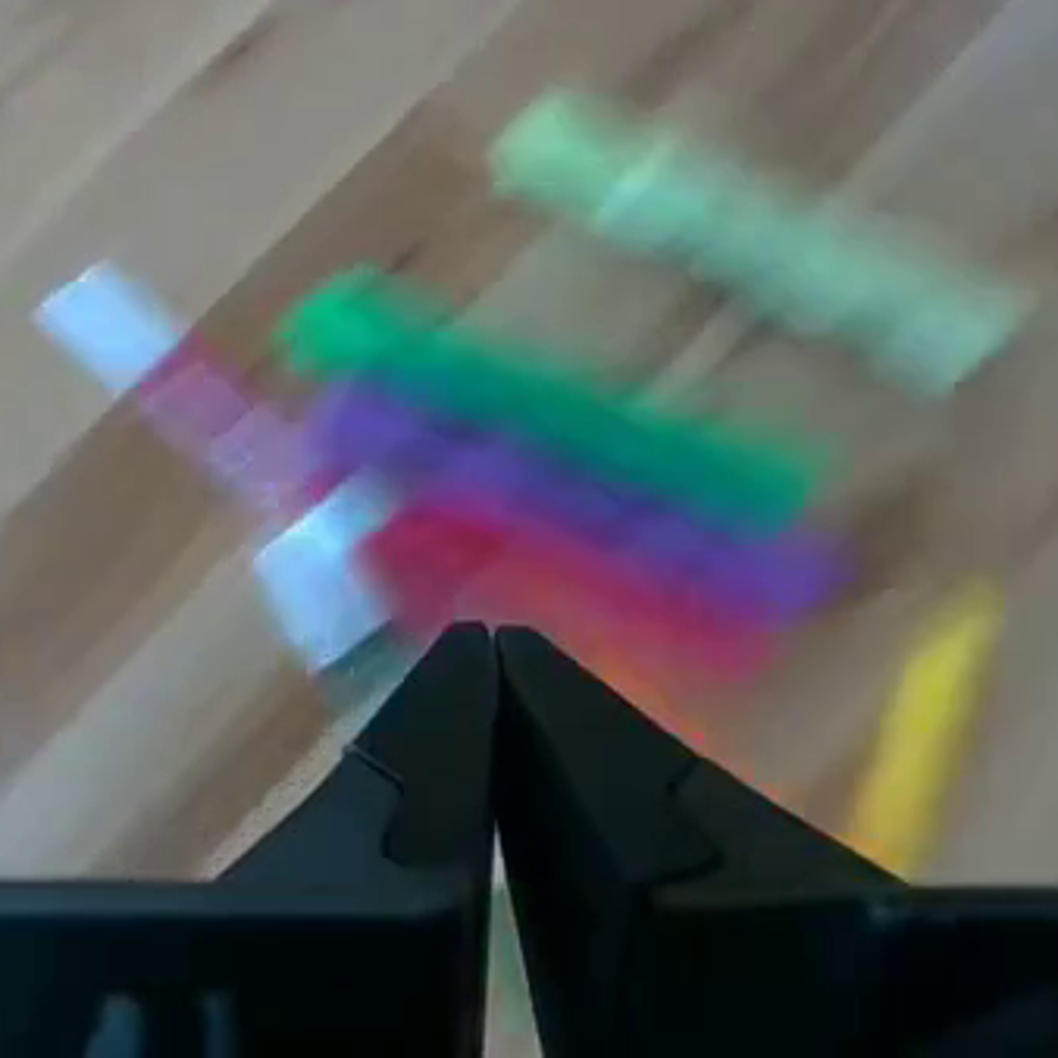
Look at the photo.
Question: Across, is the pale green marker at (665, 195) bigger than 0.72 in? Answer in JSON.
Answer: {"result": true}

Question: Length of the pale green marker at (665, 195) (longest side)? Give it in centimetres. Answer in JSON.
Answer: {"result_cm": 13}

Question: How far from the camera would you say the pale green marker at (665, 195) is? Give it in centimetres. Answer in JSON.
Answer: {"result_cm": 24}

